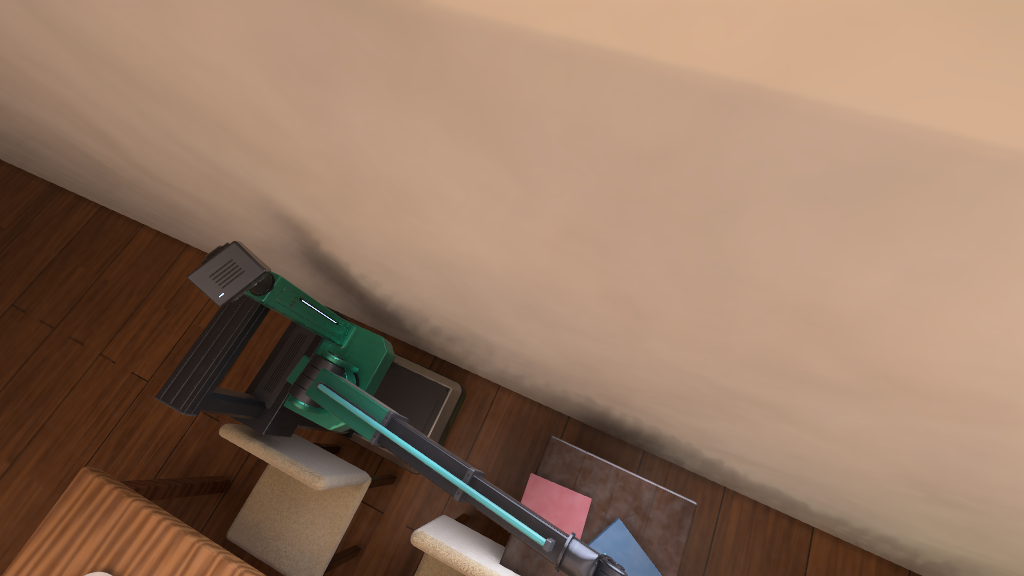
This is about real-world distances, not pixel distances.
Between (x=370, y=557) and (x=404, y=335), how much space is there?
1114mm

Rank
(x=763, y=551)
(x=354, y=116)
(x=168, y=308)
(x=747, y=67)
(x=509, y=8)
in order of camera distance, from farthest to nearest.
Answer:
1. (x=168, y=308)
2. (x=763, y=551)
3. (x=354, y=116)
4. (x=509, y=8)
5. (x=747, y=67)

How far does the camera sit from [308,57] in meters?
0.44

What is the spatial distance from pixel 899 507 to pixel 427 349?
6.407ft

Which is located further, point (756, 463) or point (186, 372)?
point (756, 463)

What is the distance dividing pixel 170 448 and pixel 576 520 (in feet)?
7.74

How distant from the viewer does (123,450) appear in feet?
7.78

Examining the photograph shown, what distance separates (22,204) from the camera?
122.14 inches

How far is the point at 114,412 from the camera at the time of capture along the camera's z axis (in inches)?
96.76

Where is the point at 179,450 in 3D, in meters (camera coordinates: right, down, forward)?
(-1.874, 0.916, 2.351)

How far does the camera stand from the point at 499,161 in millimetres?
457

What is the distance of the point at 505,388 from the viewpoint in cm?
236.3

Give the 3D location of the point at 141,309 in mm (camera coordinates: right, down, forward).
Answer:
(-2403, 139, 2705)

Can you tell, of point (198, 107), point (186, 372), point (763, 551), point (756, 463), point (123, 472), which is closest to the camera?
point (198, 107)

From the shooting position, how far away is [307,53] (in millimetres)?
433

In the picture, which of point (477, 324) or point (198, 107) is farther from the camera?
point (477, 324)

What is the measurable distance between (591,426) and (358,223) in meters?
1.81

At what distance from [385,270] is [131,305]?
267.8 cm

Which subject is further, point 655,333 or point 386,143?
point 655,333

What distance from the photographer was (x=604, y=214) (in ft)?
1.51

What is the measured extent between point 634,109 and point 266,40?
396mm

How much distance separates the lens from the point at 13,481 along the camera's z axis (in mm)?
2345

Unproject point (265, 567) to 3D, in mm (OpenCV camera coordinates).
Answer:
(-1244, 1410, 2104)
